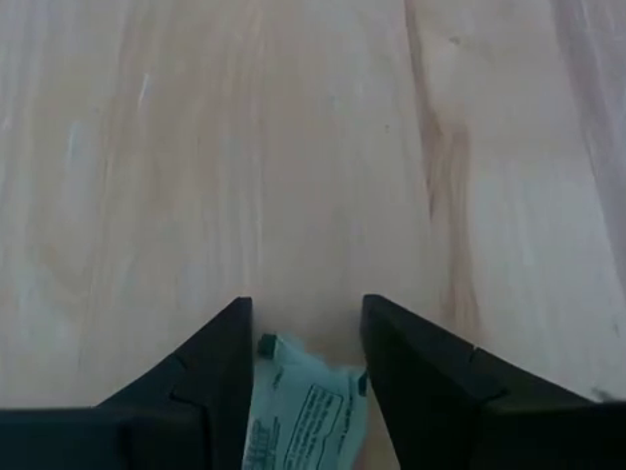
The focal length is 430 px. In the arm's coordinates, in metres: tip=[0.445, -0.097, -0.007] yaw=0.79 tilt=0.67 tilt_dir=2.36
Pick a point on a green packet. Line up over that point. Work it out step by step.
Green packet: pixel (307, 407)
Where the gripper would land: (305, 309)
Error right in the picture ≈ 0.000 m
Error up in the picture ≈ -0.024 m
Picture right, in the arm's axes = (cos(yaw), sin(yaw)) = (cos(0.79), sin(0.79)) = (0.704, 0.710)
Picture up, in the arm's axes = (-sin(yaw), cos(yaw)) = (-0.710, 0.704)
Move = error right × picture right + error up × picture up = 0.000 × (0.704, 0.710) + (-0.024) × (-0.710, 0.704) = (0.017, -0.017) m
Target = tip + move = (0.445, -0.097) + (0.017, -0.017) = (0.462, -0.114) m
Distance to move = √(0.017² + (-0.017)²) = 0.024 m
Lined up before the move (within 0.02 m)? 0.024 ≥ 0.02, so no
